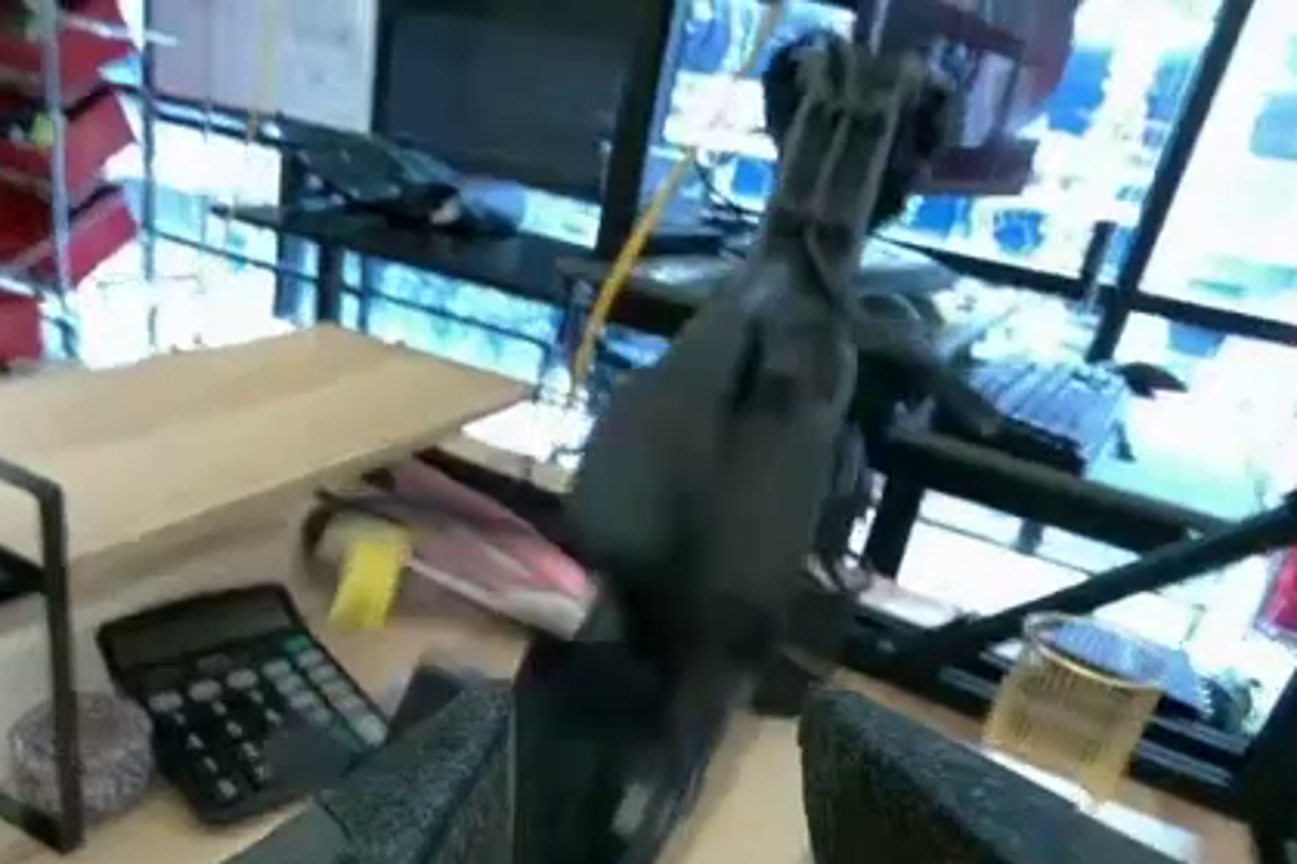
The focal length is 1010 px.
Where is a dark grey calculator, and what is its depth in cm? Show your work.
Pixel: (264, 713)
Edge pixels: (153, 738), (323, 649)
Size in the image = sqrt((323 - 153)**2 + (738 - 649)**2) = 192 px
True size ~ 10.9 cm
Distance = focal length * true size / size in the image = 1010 * 10.9 / 192 = 57.3 cm
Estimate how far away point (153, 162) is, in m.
3.549
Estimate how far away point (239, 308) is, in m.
3.591
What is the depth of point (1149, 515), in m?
0.994
